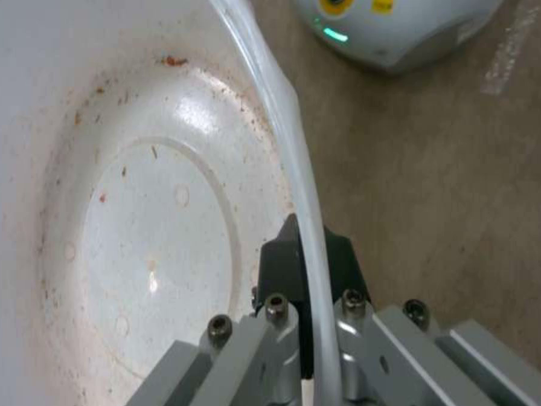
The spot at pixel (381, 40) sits 61.2 centimeters from the camera.
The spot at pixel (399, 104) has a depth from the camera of 79.2 centimeters.
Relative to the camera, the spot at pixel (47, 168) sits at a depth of 19.3 centimeters.
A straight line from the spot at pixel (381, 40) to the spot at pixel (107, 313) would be 62.2 centimeters long.
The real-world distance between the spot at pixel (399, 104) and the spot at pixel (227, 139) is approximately 74.2 centimeters.
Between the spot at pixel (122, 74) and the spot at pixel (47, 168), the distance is 7.0 centimeters.
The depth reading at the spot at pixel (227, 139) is 17.7 centimeters.
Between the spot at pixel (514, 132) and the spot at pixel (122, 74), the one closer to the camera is the spot at pixel (122, 74).
